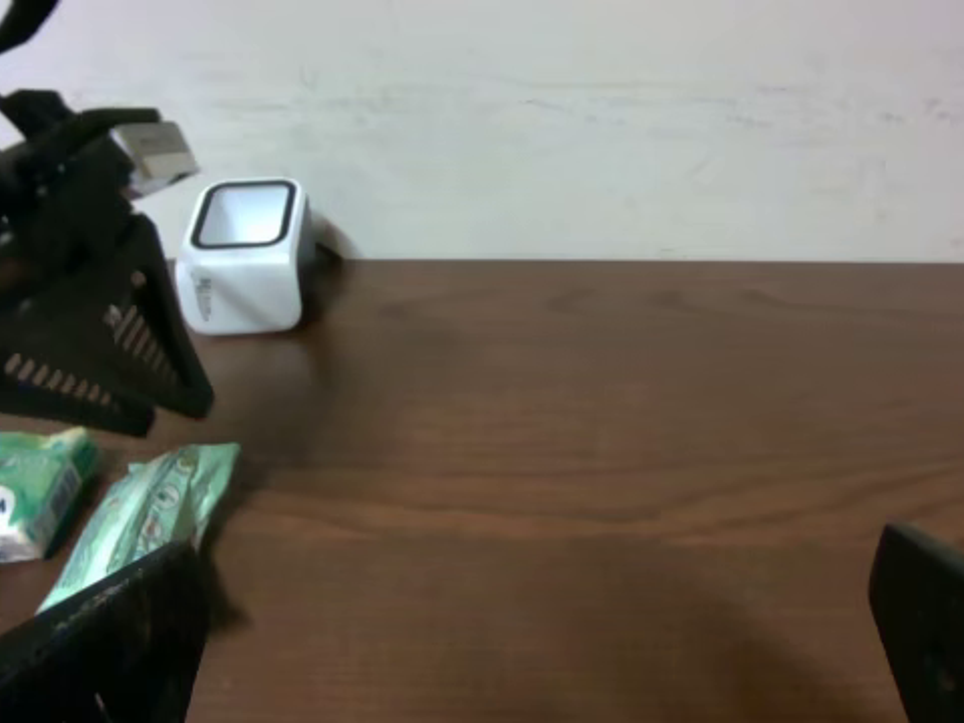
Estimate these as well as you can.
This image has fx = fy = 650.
The answer for where the pale-green packet is vertically in the image relative to the white barcode scanner is down.
toward the pale-green packet, the camera-relative depth direction for the white barcode scanner: closer
Direction to move the gripper sideways, toward the white barcode scanner: left.
Horizontal centring requires the pale-green packet to move toward the right.
